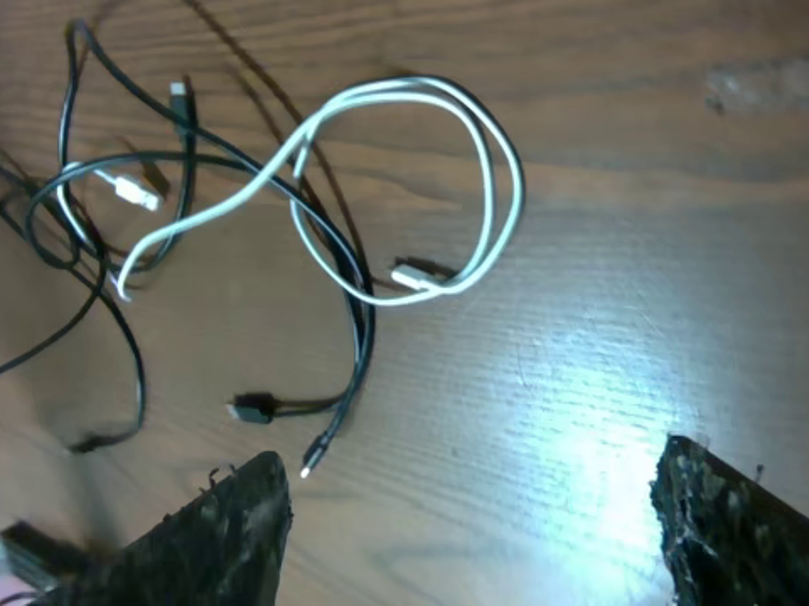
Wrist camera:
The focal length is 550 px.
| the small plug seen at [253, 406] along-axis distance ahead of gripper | 22 cm |
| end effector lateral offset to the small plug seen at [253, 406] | left: 13 cm |
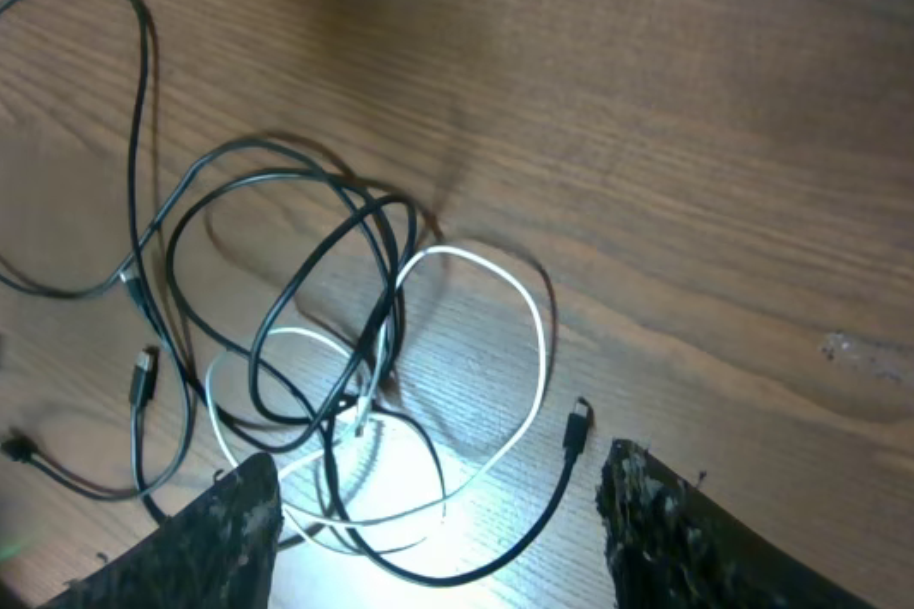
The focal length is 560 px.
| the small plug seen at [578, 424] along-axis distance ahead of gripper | 18 cm |
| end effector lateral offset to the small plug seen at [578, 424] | right: 8 cm |
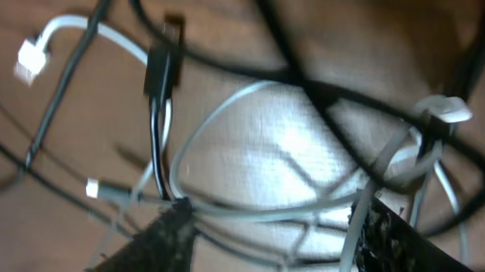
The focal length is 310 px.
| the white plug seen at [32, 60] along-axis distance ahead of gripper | 11 cm |
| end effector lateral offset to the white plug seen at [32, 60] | left: 14 cm |
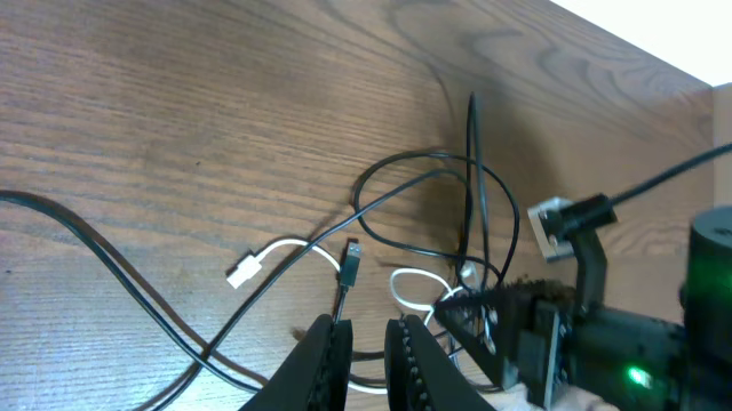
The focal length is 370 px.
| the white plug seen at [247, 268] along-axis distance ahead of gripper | 18 cm |
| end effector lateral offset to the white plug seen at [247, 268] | left: 10 cm |
